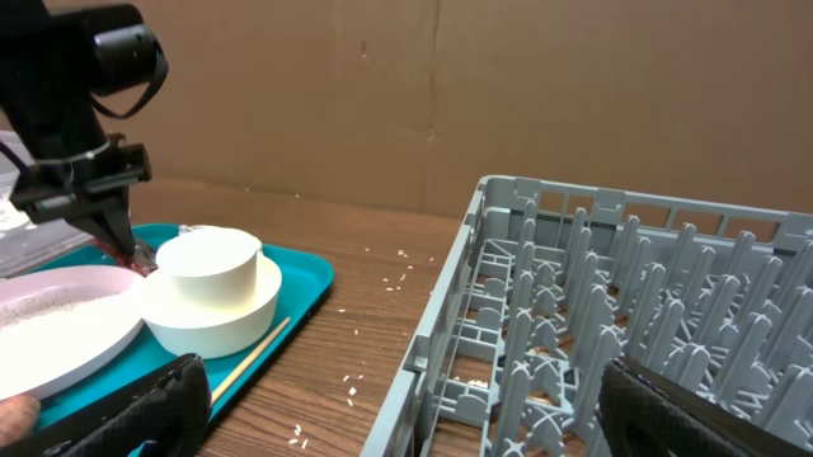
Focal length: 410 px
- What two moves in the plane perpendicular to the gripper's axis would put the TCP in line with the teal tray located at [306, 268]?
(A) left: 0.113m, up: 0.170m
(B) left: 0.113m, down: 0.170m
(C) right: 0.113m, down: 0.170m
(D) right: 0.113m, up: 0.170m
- (B)
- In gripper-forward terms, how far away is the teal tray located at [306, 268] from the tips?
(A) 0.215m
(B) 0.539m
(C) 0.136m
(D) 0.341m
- (D)
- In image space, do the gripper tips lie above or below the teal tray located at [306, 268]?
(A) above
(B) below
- (B)
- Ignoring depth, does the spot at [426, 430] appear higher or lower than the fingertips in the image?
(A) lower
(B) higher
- (A)
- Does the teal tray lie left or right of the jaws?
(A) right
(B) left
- (B)
